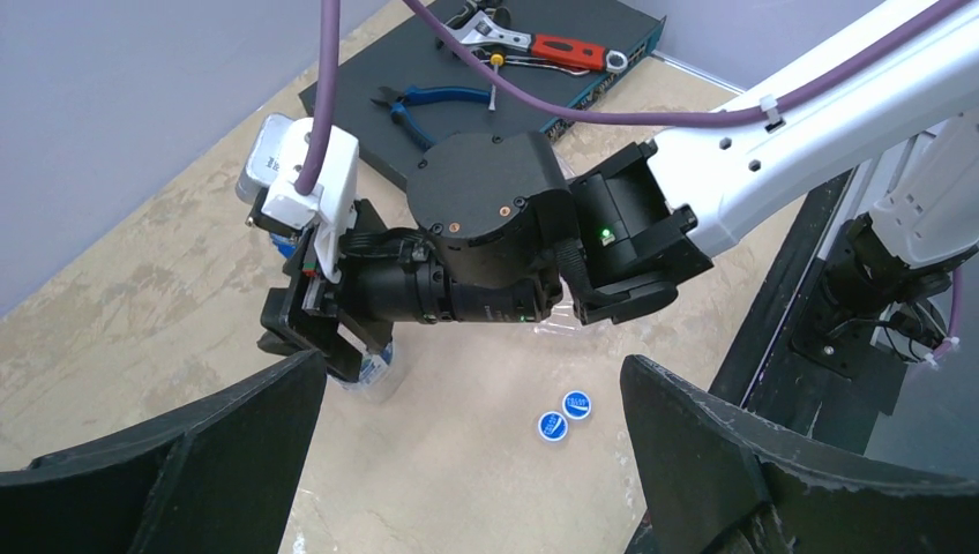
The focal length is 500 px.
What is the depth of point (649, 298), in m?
0.262
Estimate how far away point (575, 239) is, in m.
0.246
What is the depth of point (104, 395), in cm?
52.7
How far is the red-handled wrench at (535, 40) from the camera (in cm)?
67.3
